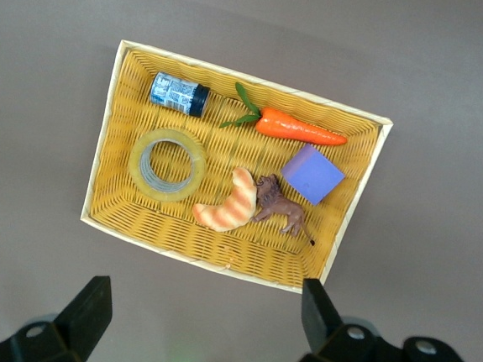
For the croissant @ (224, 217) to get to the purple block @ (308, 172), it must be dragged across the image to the right.
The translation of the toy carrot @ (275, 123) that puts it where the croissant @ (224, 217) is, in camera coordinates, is 7 centimetres left, 14 centimetres down and 3 centimetres forward.
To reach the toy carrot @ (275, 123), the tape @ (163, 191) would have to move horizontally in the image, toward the right.
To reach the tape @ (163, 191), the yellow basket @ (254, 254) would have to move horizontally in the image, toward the left.
